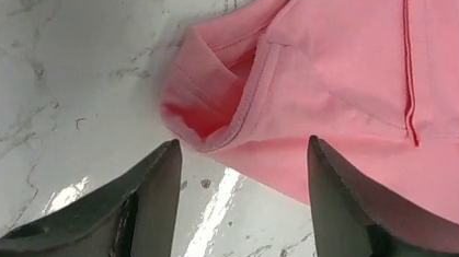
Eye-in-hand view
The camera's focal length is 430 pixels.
Along where the gripper points, the separation between its tips and the pink cloth at (432,51) is 12.1 cm.
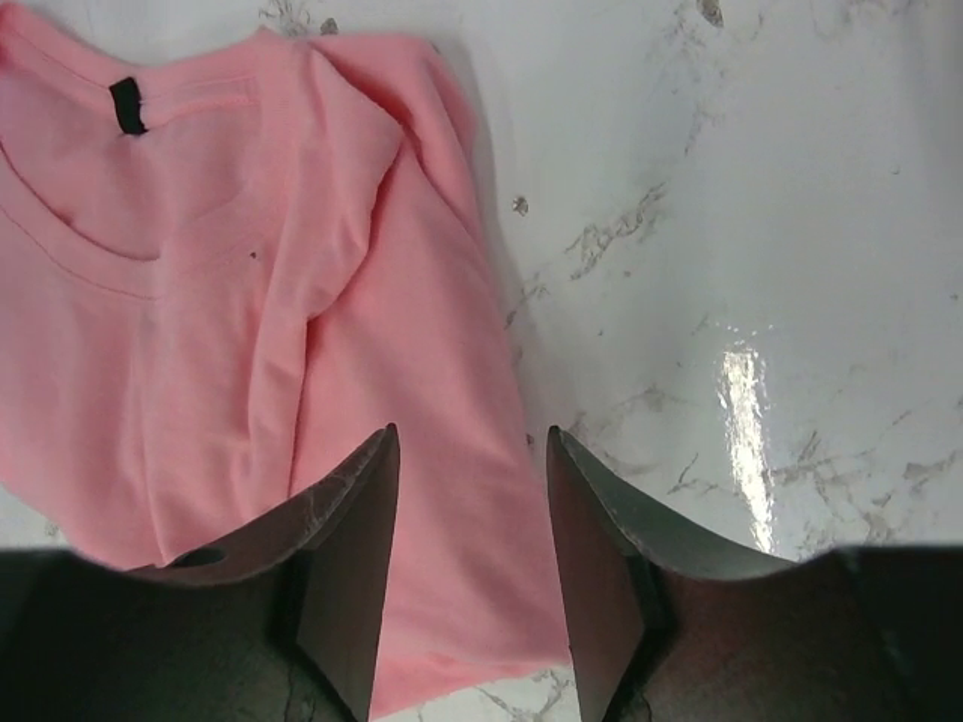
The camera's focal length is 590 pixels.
Along where the gripper points, the separation between its tips and the pink cloth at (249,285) is 7.3 cm.
